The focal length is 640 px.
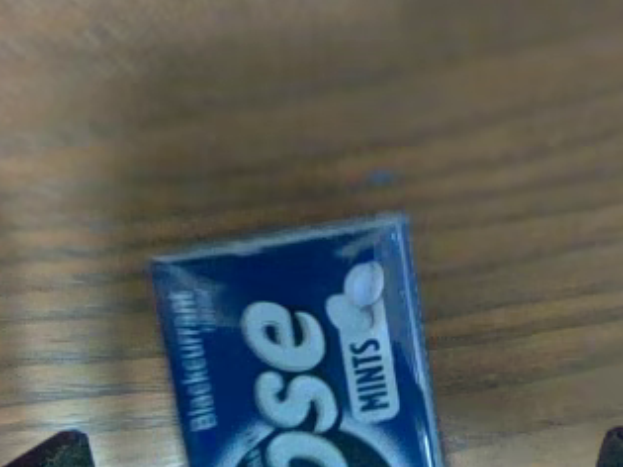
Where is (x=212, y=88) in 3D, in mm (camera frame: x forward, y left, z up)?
(114, 17, 25)

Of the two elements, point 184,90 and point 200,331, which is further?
point 184,90

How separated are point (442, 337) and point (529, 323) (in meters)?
0.016

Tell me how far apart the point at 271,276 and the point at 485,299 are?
43mm

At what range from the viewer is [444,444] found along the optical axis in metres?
0.115

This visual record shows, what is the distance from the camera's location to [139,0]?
0.114 m

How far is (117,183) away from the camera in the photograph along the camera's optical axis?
0.115 meters

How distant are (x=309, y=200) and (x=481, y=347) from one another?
41 mm

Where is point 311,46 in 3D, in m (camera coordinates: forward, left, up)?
(0.113, 0.000, 0.033)

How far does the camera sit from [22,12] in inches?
4.50

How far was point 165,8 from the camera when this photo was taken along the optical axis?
11.4 centimetres

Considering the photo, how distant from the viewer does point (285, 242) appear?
0.092m

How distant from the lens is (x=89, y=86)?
114 millimetres

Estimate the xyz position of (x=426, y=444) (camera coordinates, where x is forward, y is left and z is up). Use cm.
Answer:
(9.3, -1.7, -3.1)

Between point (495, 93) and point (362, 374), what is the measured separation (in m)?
0.056

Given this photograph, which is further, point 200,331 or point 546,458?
point 546,458

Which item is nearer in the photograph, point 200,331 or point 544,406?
point 200,331

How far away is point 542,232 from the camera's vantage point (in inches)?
4.47

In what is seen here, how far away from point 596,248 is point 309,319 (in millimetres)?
57

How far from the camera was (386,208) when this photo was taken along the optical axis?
0.114 metres
